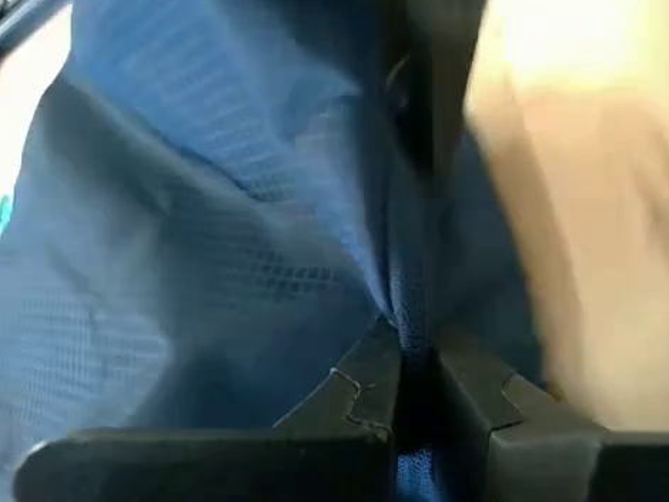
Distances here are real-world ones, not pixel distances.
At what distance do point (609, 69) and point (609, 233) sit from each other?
71 millimetres

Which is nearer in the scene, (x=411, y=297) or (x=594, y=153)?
(x=411, y=297)

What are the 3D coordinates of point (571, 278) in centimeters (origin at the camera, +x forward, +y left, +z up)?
(16.1, -8.6, -1.0)

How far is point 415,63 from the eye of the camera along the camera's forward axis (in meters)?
0.119

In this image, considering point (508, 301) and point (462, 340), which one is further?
point (508, 301)

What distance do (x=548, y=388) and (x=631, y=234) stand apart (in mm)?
61

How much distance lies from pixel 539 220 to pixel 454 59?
7.8 cm

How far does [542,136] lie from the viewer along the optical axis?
18.5 cm

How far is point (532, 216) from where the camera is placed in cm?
17.6

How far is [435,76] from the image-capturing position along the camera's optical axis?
121 millimetres

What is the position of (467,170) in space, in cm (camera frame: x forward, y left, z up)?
(19.2, -5.6, 3.4)

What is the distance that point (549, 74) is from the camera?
0.631ft

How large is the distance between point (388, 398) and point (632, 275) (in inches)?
5.05

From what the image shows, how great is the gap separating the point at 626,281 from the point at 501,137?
79 millimetres

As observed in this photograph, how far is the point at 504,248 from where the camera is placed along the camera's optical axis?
0.575 ft

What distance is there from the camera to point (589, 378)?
14.7 cm

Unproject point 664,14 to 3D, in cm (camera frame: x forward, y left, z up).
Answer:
(17.3, -13.1, 9.4)

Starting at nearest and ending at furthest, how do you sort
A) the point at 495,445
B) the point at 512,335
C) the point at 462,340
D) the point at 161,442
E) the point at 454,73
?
the point at 161,442 < the point at 495,445 < the point at 462,340 < the point at 454,73 < the point at 512,335

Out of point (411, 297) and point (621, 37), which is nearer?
point (411, 297)

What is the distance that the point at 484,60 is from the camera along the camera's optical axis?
21.3cm

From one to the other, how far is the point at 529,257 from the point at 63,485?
0.546 feet

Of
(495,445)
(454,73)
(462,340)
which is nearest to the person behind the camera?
(495,445)

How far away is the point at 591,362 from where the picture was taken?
0.149 metres
